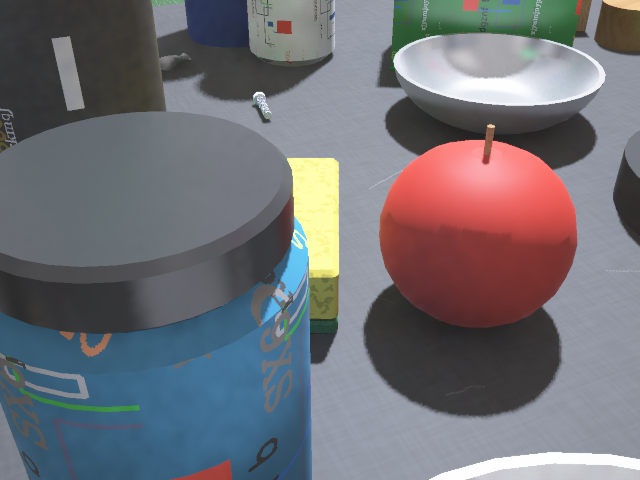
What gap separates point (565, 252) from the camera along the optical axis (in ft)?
0.757

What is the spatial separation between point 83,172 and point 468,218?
0.124 m

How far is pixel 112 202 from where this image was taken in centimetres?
13.3

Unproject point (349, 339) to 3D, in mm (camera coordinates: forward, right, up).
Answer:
(255, 11, -37)

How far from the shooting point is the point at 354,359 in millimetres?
246

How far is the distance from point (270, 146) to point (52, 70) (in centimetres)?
13.0

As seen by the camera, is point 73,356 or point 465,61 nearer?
point 73,356

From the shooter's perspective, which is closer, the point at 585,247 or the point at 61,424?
the point at 61,424

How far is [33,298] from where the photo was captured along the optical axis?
4.69 inches

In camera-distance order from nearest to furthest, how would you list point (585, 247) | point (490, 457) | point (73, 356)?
point (73, 356), point (490, 457), point (585, 247)

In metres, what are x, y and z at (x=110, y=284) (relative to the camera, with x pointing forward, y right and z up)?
(0.116, -0.035, -0.007)

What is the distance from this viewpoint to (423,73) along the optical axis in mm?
436

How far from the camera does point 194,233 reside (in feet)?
0.407

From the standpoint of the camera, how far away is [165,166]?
145 millimetres

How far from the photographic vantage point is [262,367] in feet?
0.457

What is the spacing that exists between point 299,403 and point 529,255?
0.100 meters

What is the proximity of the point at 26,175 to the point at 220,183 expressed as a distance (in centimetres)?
4.0
